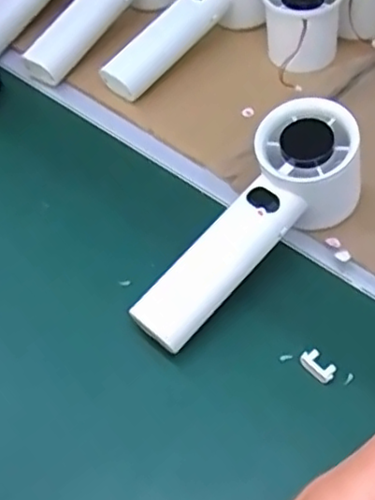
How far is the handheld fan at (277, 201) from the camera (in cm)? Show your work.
Edges: (344, 106), (169, 353)
Physical size ≈ 16.9 cm
Size in the image = √((344 − 169)² + (353 − 106)²) = 303 px
Focal length ≈ 660 px
Depth = focal length × physical size ÷ size in the image = 660 × 16.9 ÷ 303 = 36.8 cm
